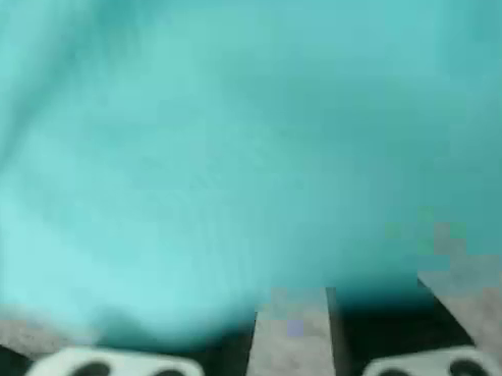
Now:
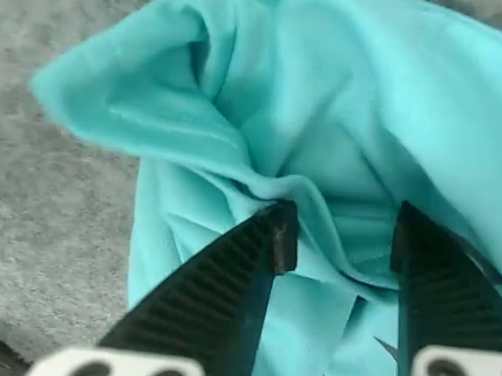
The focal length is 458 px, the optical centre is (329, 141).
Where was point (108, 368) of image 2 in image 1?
on the gripper
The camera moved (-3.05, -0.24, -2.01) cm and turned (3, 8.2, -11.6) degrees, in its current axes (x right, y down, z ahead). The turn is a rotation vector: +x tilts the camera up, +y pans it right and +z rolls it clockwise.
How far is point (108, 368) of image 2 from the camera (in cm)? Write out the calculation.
In image 1: it moves with the camera, so can't triangulate
Depth by eye: about 7.1 cm
